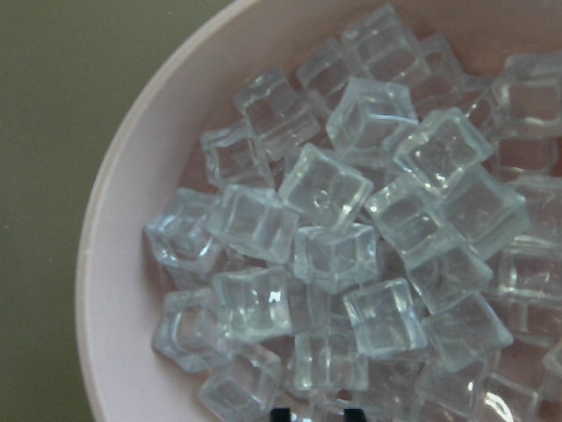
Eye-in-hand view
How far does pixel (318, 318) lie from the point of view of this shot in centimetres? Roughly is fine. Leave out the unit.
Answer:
15
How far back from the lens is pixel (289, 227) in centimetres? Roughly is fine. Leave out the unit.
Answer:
14
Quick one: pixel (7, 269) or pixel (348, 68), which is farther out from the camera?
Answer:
pixel (7, 269)
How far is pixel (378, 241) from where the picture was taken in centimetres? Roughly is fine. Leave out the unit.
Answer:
15
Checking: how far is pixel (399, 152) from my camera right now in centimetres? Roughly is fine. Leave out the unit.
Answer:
14
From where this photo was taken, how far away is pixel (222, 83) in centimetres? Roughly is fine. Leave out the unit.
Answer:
13
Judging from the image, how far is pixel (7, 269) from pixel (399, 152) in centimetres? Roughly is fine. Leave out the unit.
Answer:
19
